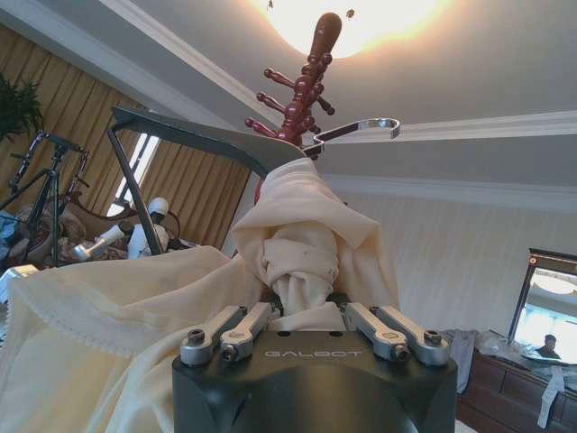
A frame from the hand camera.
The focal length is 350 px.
point x=214, y=50 depth (from camera)	11.0 ft.
estimated depth of point x=452, y=292	11.6 ft.
farther one between point x=248, y=84 and point x=504, y=408	Point x=248, y=84.
point x=452, y=292 → point x=77, y=87 length	16.2 ft.
